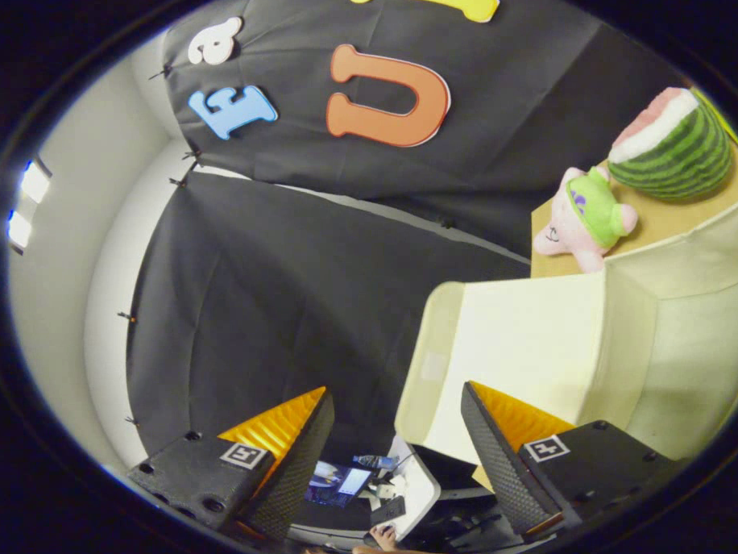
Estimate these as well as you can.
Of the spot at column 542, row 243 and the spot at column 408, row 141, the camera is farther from the spot at column 408, row 141.
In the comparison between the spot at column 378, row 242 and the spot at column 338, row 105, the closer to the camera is the spot at column 338, row 105.
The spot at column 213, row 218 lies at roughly 874 millimeters from the camera.
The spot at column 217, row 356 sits 751 millimeters from the camera.
